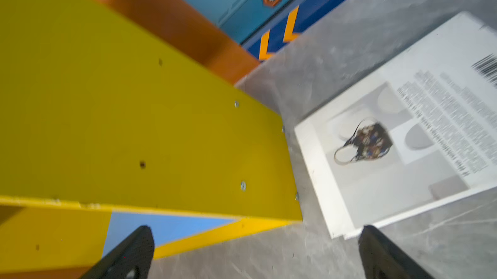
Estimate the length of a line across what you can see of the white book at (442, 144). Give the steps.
Physical size ≈ 17.9 cm
Edges: (408, 48), (461, 198)
Apparent size = √((461 - 408)² + (198 - 48)²) = 159 px
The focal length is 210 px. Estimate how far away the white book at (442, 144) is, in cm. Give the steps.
Depth = focal length · physical size / apparent size = 210 · 17.9 / 159 = 23.6 cm
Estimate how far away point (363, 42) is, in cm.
38.5
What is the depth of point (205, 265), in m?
0.47
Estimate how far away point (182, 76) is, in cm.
28.7
